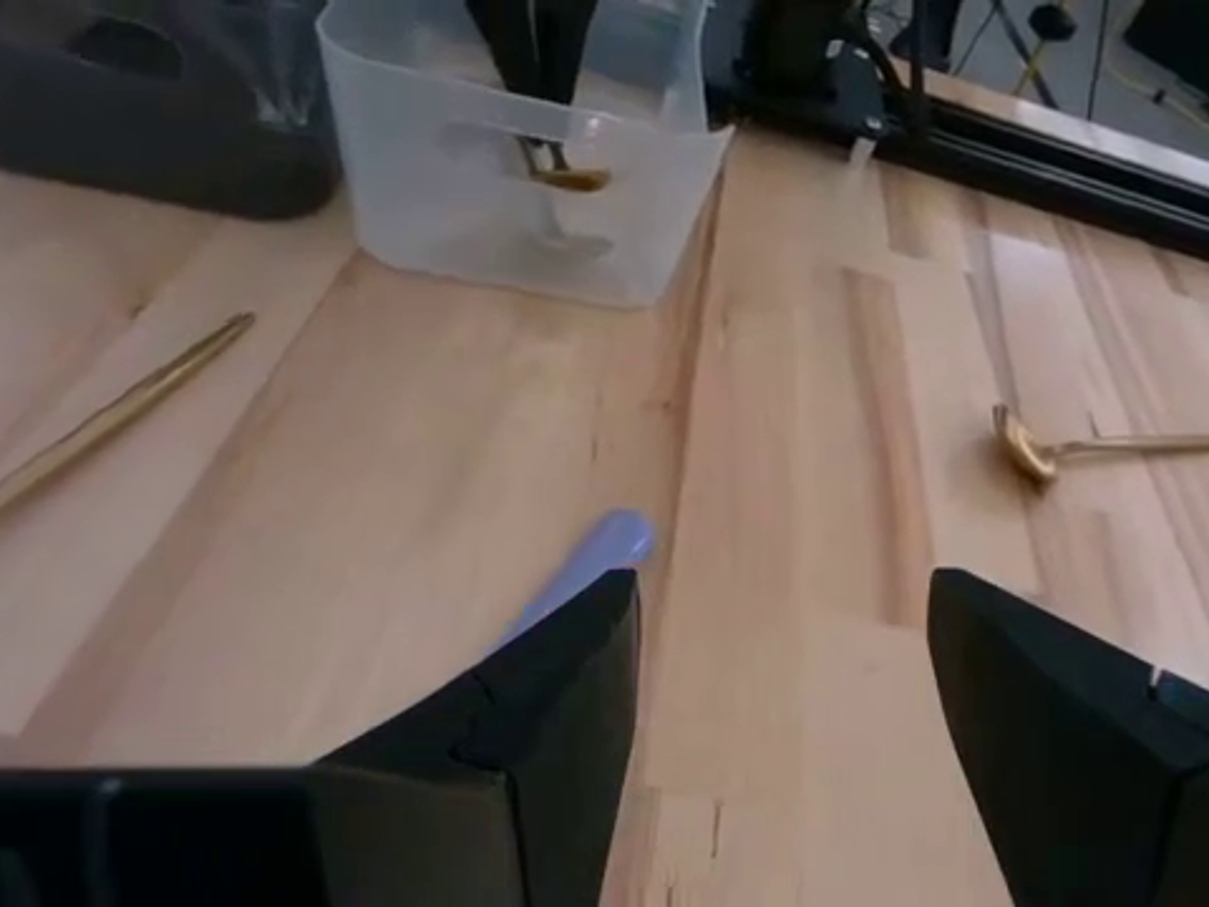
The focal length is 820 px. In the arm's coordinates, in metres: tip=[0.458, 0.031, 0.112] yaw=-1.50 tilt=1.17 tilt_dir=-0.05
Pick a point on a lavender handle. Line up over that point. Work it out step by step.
Lavender handle: pixel (615, 545)
Going straight down, the gripper lands at: (626, 888)
Offset right in the image ≈ -0.012 m
Offset up in the image ≈ 0.093 m
Image right, in the arm's axes = (cos(yaw), sin(yaw)) = (cos(-1.50), sin(-1.50)) = (0.071, -0.997)
Image up, in the arm's axes = (-sin(yaw), cos(yaw)) = (0.997, 0.071)
Move = offset right · image right + offset up · image up = -0.012 · (0.071, -0.997) + 0.093 · (0.997, 0.071) = (0.092, 0.019) m
Goal = tip + move = (0.458, 0.031) + (0.092, 0.019) = (0.550, 0.050) m
Length of the move = √(0.092² + 0.019²) = 0.094 m
Already lined up (within 0.02 m)? 0.094 ≥ 0.02, so no
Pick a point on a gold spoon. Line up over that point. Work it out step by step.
Gold spoon: pixel (1036, 457)
Going straight down, the gripper lands at: (626, 888)
Offset right in the image ≈ 0.148 m
Offset up in the image ≈ 0.166 m
Image right, in the arm's axes = (cos(yaw), sin(yaw)) = (cos(-1.50), sin(-1.50)) = (0.071, -0.997)
Image up, in the arm's axes = (-sin(yaw), cos(yaw)) = (0.997, 0.071)
Move = offset right · image right + offset up · image up = 0.148 · (0.071, -0.997) + 0.166 · (0.997, 0.071) = (0.176, -0.136) m
Goal = tip + move = (0.458, 0.031) + (0.176, -0.136) = (0.634, -0.105) m
Length of the move = √(0.176² + (-0.136)²) = 0.222 m
Already lined up (within 0.02 m)? 0.222 ≥ 0.02, so no
